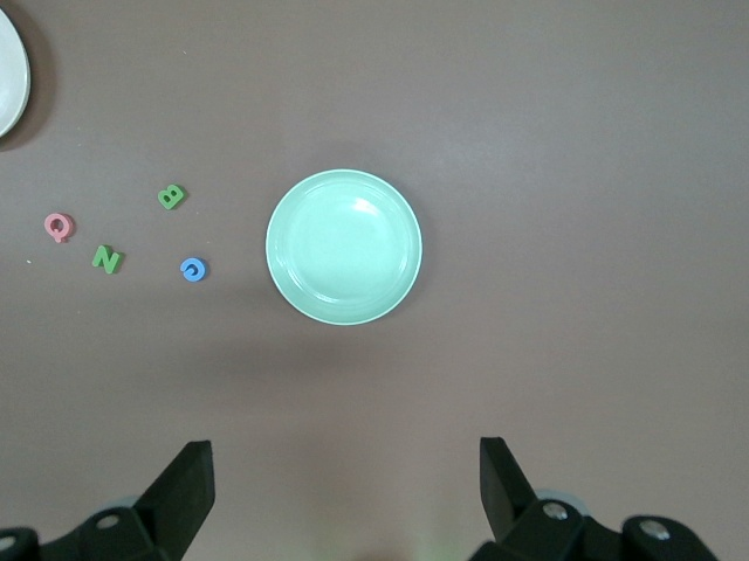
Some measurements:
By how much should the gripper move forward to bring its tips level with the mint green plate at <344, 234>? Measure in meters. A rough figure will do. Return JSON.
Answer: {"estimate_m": 0.44}
